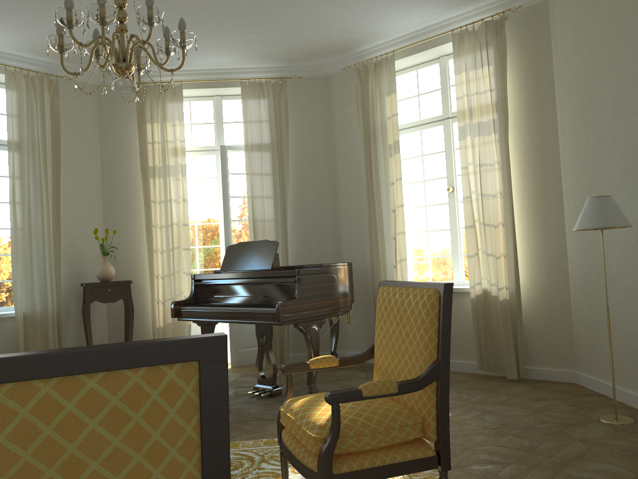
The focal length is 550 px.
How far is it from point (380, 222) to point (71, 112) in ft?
12.5

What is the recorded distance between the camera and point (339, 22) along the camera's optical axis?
556 centimetres

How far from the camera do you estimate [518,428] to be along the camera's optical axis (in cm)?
375

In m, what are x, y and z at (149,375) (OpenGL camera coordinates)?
(-0.29, -0.24, -0.96)

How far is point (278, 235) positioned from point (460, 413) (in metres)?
3.14

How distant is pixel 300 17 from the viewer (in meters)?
5.41

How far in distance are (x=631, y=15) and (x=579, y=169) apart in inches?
49.7

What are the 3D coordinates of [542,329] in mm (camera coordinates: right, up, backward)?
(2078, -830, -5127)

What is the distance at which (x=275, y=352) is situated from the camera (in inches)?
255

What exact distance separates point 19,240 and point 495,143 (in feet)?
16.1

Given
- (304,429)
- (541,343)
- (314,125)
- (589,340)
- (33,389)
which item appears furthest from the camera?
(314,125)

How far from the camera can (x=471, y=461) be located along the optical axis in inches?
126

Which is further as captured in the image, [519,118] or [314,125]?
[314,125]

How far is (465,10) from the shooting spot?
546 cm

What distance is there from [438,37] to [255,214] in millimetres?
2795

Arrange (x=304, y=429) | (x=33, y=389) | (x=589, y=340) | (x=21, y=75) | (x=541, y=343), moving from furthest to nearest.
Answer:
(x=21, y=75) → (x=541, y=343) → (x=589, y=340) → (x=304, y=429) → (x=33, y=389)

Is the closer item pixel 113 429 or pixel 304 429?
pixel 113 429

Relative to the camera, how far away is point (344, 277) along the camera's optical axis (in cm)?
494

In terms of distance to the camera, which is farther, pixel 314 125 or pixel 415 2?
pixel 314 125

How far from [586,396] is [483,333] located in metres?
1.12

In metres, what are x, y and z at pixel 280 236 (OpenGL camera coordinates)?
(-0.46, 0.03, -6.59)

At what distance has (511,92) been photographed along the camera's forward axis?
531 centimetres

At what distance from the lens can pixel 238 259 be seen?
5.17 m
